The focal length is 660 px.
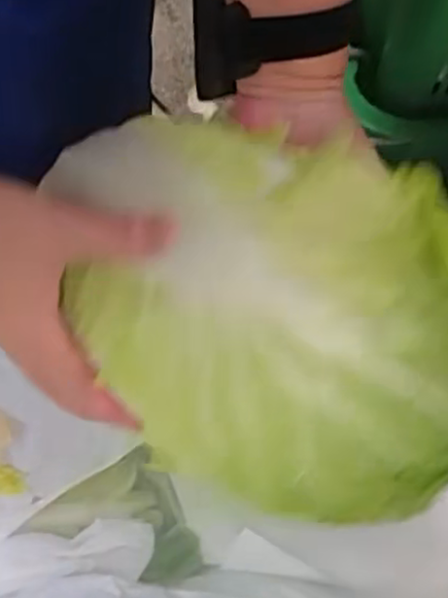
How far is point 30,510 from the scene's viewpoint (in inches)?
14.75

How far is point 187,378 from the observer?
0.297m

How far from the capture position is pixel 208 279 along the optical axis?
308 mm

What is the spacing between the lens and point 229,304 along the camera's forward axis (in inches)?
11.87

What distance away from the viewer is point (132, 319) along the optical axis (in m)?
0.308

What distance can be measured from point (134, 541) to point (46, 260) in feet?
0.580

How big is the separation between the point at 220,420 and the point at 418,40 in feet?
1.425

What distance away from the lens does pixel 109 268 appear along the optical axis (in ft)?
1.050

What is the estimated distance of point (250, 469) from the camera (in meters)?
0.301

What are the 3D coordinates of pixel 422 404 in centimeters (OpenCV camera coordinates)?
(8.3, 4.7, 29.0)

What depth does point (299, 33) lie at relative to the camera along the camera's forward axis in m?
0.401

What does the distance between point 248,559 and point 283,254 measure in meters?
0.186

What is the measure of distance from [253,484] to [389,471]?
0.060m

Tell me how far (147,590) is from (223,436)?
12.7cm

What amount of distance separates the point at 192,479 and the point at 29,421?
112 mm

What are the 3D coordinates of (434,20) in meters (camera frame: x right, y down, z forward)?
(0.158, -0.206, 0.602)

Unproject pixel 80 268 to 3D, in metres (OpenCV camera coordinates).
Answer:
(-0.071, -0.014, 0.326)

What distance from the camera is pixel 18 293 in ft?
1.004
